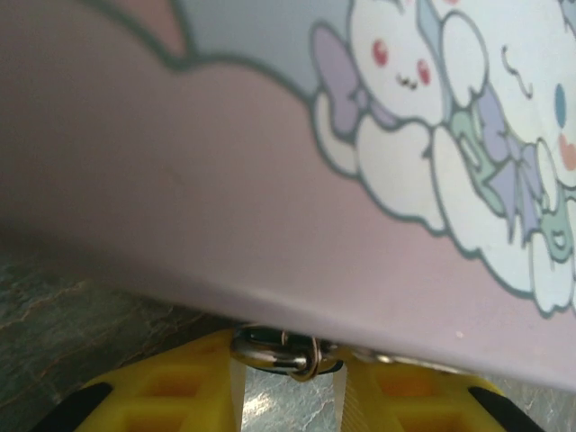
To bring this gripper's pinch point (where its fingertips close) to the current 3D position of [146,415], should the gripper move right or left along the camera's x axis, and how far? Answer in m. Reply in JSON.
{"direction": "left", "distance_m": 0.024}

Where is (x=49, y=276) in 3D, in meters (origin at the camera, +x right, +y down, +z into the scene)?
(-0.050, 0.013, 0.075)

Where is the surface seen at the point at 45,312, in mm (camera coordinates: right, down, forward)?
(-50, 20, 74)

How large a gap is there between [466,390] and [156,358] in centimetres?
6.1

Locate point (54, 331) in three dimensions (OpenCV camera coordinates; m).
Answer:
(-0.049, 0.025, 0.075)

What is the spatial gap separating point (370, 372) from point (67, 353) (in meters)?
0.064

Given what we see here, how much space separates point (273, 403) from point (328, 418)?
2.6 cm

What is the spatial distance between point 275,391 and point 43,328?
0.217ft

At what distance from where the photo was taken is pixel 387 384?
70mm

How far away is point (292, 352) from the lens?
7.6 centimetres

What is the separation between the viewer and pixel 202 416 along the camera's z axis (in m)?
0.056

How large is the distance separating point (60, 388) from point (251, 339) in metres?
0.042

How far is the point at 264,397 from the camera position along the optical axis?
10.5 centimetres

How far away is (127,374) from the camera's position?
0.223ft

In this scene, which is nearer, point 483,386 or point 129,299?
point 483,386

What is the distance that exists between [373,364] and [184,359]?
0.039 metres

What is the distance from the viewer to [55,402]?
74 mm

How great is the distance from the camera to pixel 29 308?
0.073 meters

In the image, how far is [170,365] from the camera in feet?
0.236

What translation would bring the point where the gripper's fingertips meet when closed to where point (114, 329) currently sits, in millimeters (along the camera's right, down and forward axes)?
(-41, -8, -12)

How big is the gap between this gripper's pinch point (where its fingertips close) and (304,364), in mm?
18

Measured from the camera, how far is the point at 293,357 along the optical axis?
76mm
